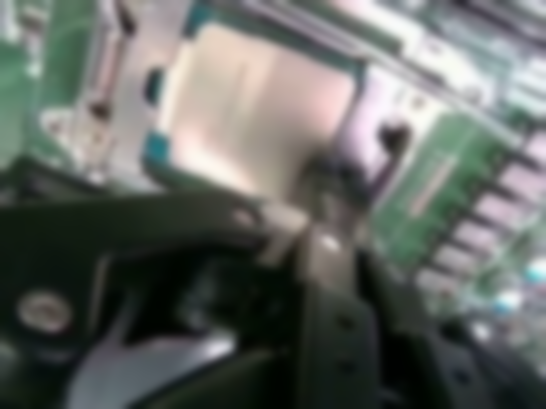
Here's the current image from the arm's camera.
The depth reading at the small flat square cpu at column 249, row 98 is 142 mm.
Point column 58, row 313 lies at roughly 72 mm from the camera.
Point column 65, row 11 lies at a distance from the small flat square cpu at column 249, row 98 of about 49 mm.
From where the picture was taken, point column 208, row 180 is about 161 mm away.
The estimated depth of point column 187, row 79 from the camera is 142 mm.
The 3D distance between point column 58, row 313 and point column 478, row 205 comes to 115 mm.
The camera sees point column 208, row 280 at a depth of 105 mm.
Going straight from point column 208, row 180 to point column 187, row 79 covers 30 mm.
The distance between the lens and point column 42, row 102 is 161 mm.
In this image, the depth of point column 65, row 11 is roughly 144 mm.
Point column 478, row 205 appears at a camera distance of 154 mm.
